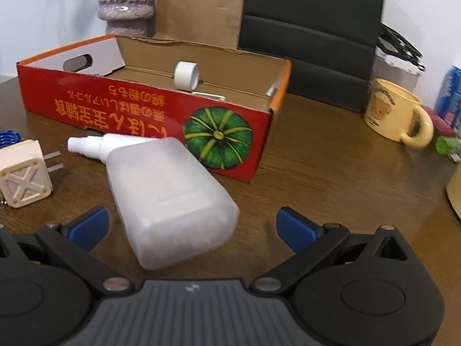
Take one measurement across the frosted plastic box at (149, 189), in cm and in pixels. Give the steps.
Actual size ≈ 6.4 cm
Edge pixels: (117, 210), (197, 159)
Size in pixels = sqrt((197 - 117)^2 + (210 - 159)^2) = 95 px
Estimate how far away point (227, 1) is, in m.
0.455
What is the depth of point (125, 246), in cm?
16.0
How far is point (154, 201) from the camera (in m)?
0.145
